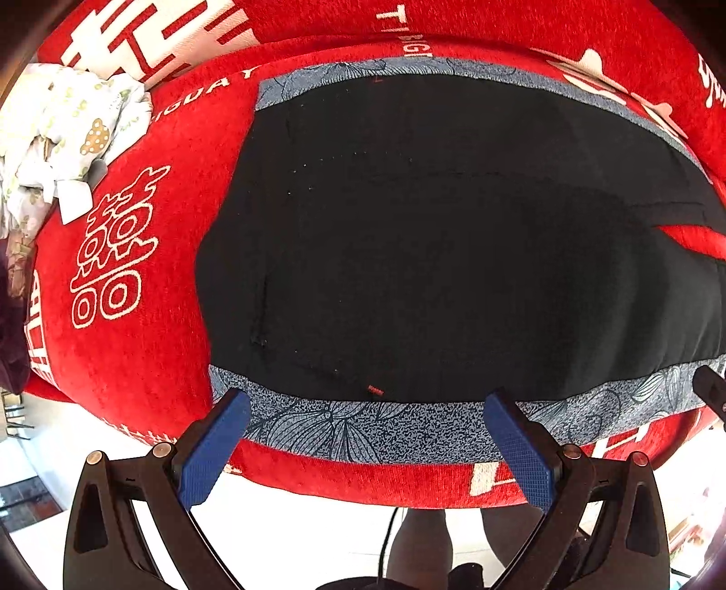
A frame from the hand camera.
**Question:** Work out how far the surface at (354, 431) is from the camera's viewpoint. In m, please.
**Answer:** I'd estimate 0.162m.

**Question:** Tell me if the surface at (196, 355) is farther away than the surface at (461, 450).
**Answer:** Yes.

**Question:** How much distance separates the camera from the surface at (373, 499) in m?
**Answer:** Around 0.190m.

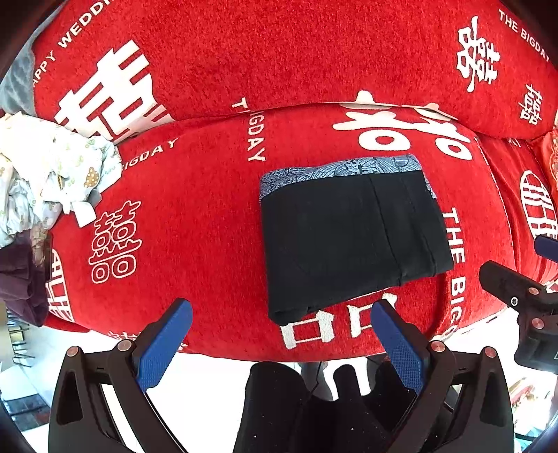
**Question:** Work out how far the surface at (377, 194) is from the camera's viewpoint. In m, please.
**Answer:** I'd estimate 0.279m.

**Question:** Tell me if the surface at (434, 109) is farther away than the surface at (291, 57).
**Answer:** Yes.

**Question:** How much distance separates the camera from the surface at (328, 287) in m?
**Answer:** Around 0.254m.

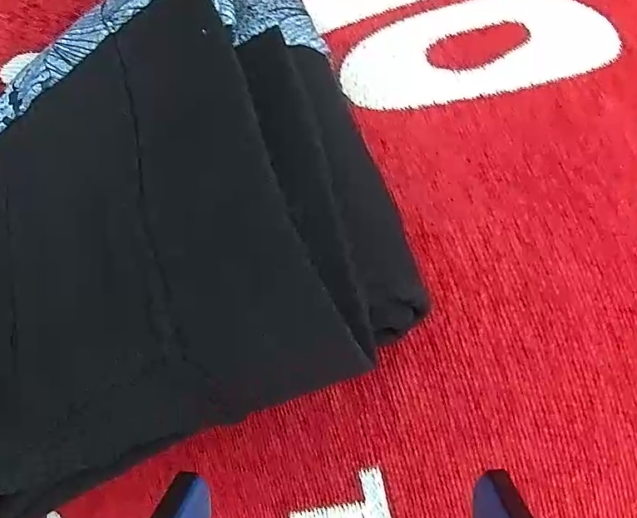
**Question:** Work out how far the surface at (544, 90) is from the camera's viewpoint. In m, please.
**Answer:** I'd estimate 0.184m.

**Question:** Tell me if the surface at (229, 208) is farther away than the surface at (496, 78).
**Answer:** No.

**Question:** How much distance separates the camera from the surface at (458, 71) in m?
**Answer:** Around 0.199m.

